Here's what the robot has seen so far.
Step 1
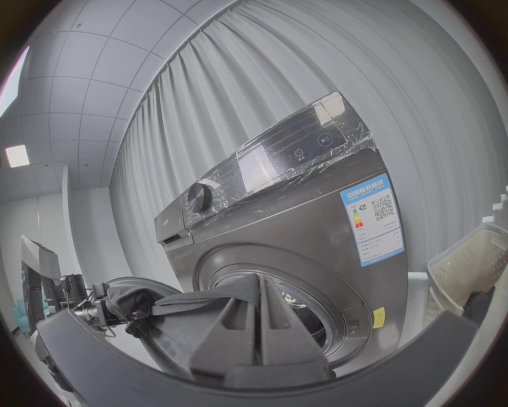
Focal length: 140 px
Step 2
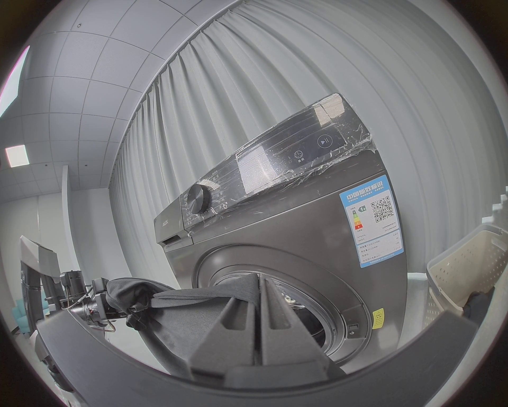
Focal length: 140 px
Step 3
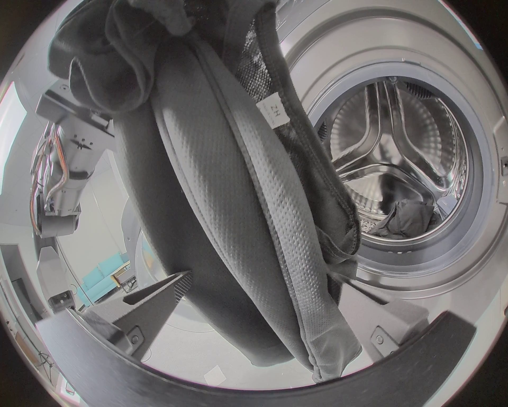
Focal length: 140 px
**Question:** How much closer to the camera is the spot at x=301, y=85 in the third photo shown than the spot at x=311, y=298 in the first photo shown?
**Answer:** 46 mm

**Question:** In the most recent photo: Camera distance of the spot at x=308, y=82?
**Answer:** 144 mm

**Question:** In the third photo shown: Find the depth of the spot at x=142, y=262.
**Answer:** 274 mm

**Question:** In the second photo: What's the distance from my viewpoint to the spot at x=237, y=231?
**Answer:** 236 mm

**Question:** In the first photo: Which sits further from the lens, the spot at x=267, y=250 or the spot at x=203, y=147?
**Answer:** the spot at x=203, y=147

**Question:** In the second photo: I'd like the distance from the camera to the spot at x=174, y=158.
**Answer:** 1093 mm

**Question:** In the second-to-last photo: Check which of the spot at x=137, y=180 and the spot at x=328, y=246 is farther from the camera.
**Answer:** the spot at x=137, y=180

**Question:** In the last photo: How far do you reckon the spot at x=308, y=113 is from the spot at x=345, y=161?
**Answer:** 335 mm

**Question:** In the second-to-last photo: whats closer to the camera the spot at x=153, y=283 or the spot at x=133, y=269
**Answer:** the spot at x=153, y=283

